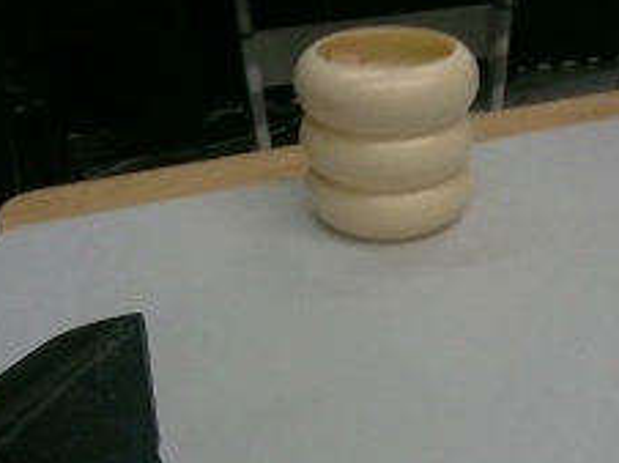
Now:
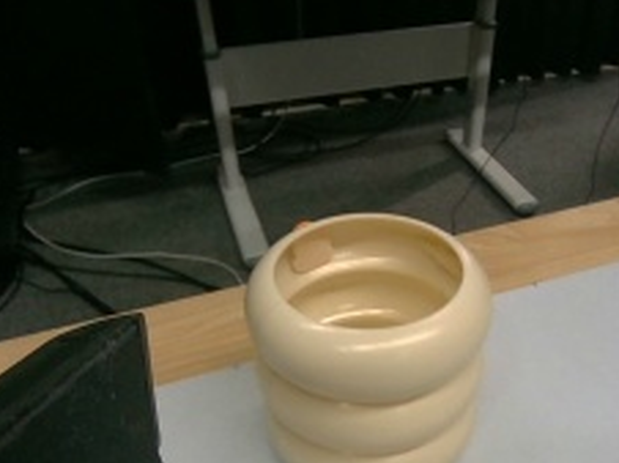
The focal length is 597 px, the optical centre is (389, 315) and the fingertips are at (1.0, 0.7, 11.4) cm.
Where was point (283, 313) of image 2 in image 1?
[322, 67]
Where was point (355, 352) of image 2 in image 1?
[374, 90]
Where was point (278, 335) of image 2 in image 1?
[318, 84]
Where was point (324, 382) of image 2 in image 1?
[350, 111]
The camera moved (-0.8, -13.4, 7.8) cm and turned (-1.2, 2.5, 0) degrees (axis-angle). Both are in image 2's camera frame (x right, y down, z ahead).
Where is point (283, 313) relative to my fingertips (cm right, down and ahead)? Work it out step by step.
In image 1: (322, 67)
Lens distortion: small
With the camera's turn undone = (322, 67) rotated by (1.2, -2.5, 0) degrees = (295, 51)
Disparity in y = 51 − 313 = -262 px
Pixels from centre = 51 − 315 = -264 px
Depth = (focal length × move down − pixels from centre × move ahead) / disparity = (597 × (-13.4) − (-264) × 7.8) / (-262) = (-7999.8 − (-2059.2)) / (-262) = -5940.6 / (-262) = 22.7 cm
Right of the camera = (x − centre x) × depth / focal length = (283 − 389) × 22.7 / 597 = -4.0 cm
Down from the camera = (y − centre y) × depth / focal length = (313 − 315) × 22.7 / 597 = -0.1 cm
Offset = (right, down, depth) − fingertips = (-4.0, -0.1, 22.7) − (1.0, 0.7, 11.4) = (-5.0, -0.8, 11.3) cm
Is that point where the fingertips would close? no
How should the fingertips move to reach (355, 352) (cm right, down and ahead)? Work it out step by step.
In image 1: (374, 90)
Lens distortion: small
With the camera's turn undone = (374, 90) rotated by (1.2, -2.5, 0) degrees = (348, 75)
Disparity in y = 75 − 352 = -277 px
Pixels from centre = 75 − 315 = -240 px
Depth = (focal length × move down − pixels from centre × move ahead) / disparity = (597 × (-13.4) − (-240) × 7.8) / (-277) = (-7999.8 − (-1872)) / (-277) = -6127.8 / (-277) = 22.1 cm
Right of the camera = (x − centre x) × depth / focal length = (355 − 389) × 22.1 / 597 = -1.3 cm
Down from the camera = (y − centre y) × depth / focal length = (352 − 315) × 22.1 / 597 = 1.4 cm
Offset = (right, down, depth) − fingertips = (-1.3, 1.4, 22.1) − (1.0, 0.7, 11.4) = (-2.3, 0.7, 10.7) cm
Is that point where the fingertips would close? no
